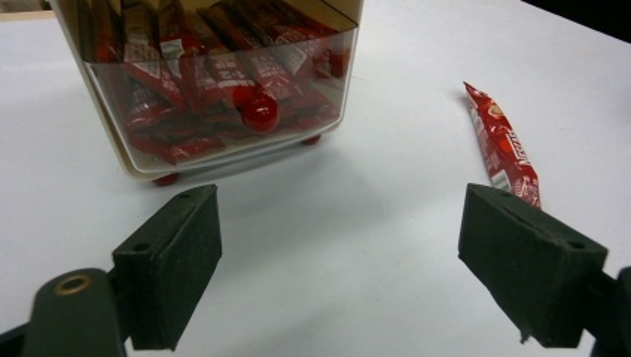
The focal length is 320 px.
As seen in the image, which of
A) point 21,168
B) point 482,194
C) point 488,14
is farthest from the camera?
point 488,14

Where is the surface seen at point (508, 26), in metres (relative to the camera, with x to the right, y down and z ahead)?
(0.251, -0.200, 0.418)

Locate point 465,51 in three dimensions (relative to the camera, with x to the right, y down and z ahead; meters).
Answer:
(0.162, -0.138, 0.347)

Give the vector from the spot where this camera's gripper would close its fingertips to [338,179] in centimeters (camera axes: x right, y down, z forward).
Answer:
(0.4, -0.7, 8.5)

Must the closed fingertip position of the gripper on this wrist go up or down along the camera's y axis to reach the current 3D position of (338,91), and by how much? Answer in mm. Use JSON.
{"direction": "up", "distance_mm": 57}

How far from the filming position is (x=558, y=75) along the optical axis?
325 millimetres

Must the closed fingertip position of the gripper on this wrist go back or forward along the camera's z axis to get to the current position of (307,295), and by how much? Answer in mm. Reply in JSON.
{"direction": "forward", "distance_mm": 33}

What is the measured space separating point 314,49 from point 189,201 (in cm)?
10.8

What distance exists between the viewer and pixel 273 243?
164 mm

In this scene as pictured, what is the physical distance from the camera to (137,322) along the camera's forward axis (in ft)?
0.214

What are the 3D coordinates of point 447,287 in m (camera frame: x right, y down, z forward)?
(0.063, 0.052, 0.154)

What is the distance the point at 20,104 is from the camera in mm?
226

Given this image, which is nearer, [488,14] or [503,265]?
[503,265]

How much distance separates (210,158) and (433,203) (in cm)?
12.9

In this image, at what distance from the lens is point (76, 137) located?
0.680 feet

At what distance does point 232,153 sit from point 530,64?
0.333m

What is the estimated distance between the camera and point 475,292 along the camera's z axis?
6.04 inches

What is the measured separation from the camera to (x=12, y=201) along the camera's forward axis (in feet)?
0.557

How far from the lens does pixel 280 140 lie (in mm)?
184

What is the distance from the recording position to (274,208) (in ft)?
0.588

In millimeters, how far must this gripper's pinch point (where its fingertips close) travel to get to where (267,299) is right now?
63

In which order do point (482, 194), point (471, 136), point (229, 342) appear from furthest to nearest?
point (471, 136)
point (229, 342)
point (482, 194)

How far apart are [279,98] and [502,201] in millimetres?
116

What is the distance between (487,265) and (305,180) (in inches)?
4.92

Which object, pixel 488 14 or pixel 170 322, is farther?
pixel 488 14

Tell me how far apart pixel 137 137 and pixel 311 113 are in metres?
0.089

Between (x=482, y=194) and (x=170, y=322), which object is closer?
(x=170, y=322)
